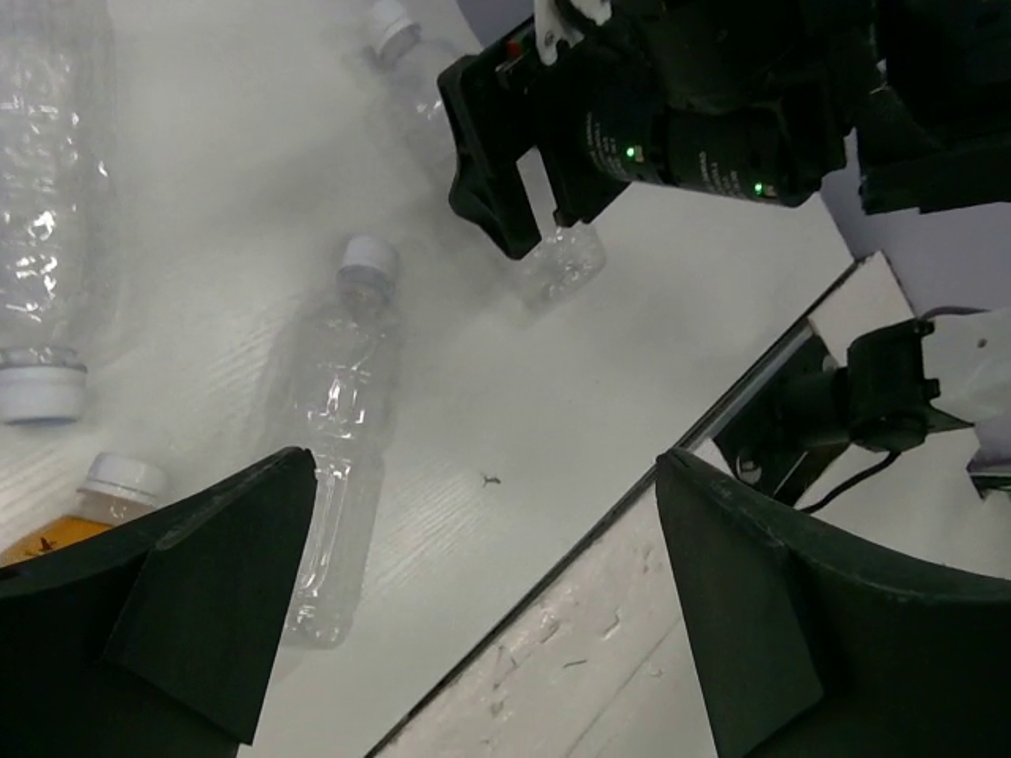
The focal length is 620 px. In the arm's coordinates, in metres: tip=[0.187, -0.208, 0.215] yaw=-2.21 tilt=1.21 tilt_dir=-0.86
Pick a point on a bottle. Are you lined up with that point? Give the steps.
Bottle: at (332, 398)
Where the gripper would land if lowered straight down: (293, 508)
Gap right in the picture ≈ 0.015 m
Gap up in the picture ≈ 0.061 m
Picture right, in the arm's axes = (cos(yaw), sin(yaw)) = (cos(-2.21), sin(-2.21)) = (-0.597, -0.803)
Picture up, in the arm's axes = (-sin(yaw), cos(yaw)) = (0.803, -0.597)
Move = gap right × picture right + gap up × picture up = 0.015 × (-0.597, -0.803) + 0.061 × (0.803, -0.597) = (0.040, -0.048) m
New position = tip + move = (0.187, -0.208) + (0.040, -0.048) = (0.227, -0.256) m
Distance to move = √(0.040² + (-0.048)²) = 0.062 m
Lined up (within 0.02 m)? 0.062 ≥ 0.02, so no
